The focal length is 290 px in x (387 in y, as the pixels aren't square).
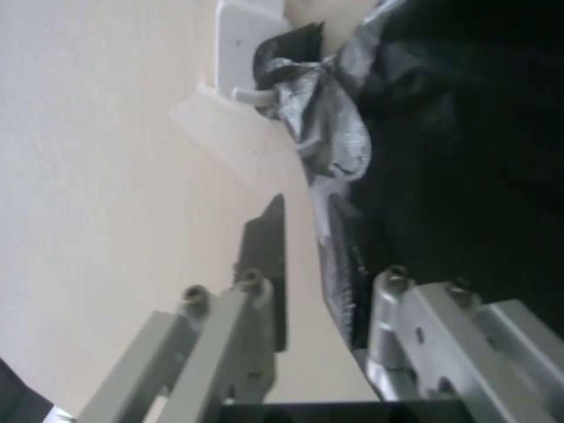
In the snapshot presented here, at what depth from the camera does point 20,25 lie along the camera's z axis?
27.5cm

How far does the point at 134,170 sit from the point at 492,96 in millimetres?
326

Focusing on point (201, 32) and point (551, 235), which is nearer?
point (551, 235)

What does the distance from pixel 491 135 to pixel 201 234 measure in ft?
0.92

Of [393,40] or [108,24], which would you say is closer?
[393,40]

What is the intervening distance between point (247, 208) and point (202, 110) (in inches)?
3.24

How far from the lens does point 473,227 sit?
0.532 ft

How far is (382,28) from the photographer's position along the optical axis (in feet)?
0.48

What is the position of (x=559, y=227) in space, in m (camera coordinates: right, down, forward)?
(0.145, 0.006, 0.147)

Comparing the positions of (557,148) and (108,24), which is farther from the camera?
(108,24)

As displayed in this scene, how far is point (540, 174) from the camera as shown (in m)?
0.14

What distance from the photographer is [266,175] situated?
25.8cm

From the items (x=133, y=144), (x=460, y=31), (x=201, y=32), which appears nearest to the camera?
(x=460, y=31)

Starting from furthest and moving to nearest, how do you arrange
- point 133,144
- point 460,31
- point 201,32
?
point 133,144
point 201,32
point 460,31

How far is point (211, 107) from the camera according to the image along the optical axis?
0.24 meters

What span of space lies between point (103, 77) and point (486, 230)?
1.068 feet

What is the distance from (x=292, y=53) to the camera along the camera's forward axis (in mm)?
177

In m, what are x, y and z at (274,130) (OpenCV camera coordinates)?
(-0.006, -0.049, 0.232)

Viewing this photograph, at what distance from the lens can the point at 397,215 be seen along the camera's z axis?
172mm

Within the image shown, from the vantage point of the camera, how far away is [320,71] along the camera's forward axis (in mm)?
170

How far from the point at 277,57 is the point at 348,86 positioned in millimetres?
48

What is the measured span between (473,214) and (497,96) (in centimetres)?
5.0

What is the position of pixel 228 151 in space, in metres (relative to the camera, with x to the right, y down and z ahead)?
(-0.050, -0.041, 0.261)
